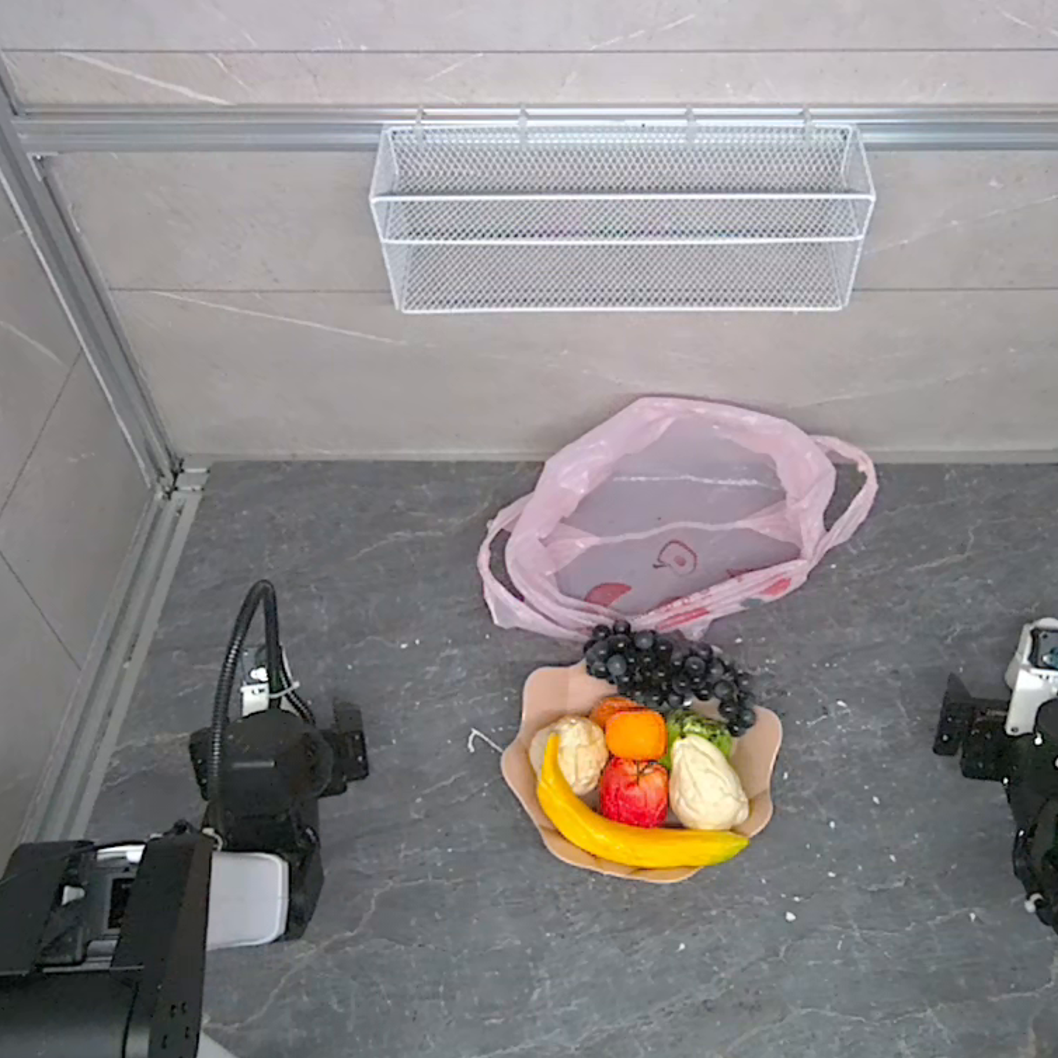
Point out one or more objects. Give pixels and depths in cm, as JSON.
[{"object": "white wire mesh basket", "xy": [479, 232], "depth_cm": 90.1}]
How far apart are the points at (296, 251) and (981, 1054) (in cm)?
96.6
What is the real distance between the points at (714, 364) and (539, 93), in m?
0.361
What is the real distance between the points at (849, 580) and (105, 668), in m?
0.809
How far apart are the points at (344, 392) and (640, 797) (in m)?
0.603
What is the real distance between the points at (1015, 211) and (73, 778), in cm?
108.4
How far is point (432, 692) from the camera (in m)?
1.035
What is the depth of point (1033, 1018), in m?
0.832
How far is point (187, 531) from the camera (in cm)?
117.7
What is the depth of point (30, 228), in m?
0.985
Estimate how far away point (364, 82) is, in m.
0.913
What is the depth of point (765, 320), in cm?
111.6
